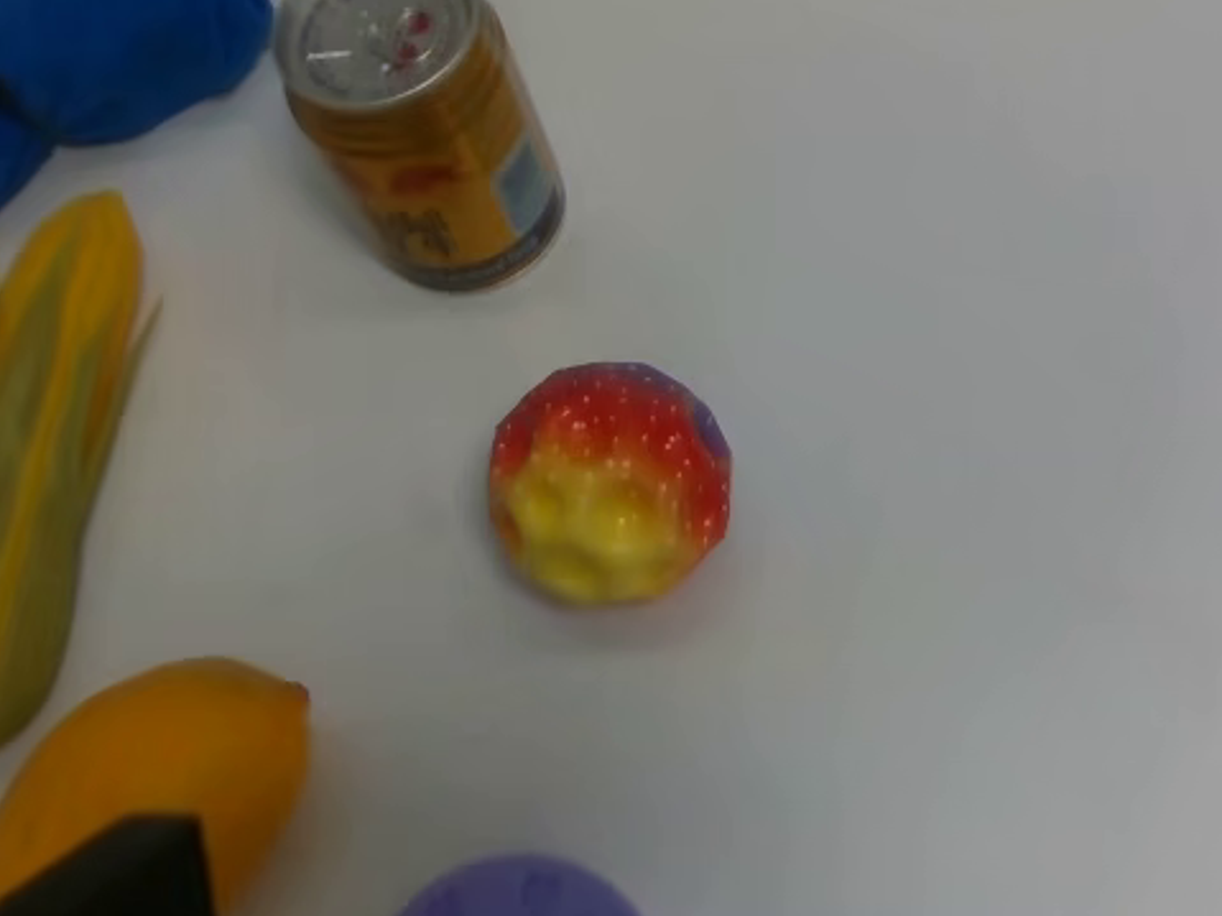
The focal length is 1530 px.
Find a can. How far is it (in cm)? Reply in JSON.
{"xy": [422, 151], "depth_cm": 41.7}
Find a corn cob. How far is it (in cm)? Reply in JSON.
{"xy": [36, 463], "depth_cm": 43.1}
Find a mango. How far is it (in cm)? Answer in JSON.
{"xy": [136, 756], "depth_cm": 37.1}
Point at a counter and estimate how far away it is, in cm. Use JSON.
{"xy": [1105, 437], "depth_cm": 44.8}
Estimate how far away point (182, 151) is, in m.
0.546
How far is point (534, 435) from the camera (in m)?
0.404
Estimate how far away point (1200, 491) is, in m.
0.436
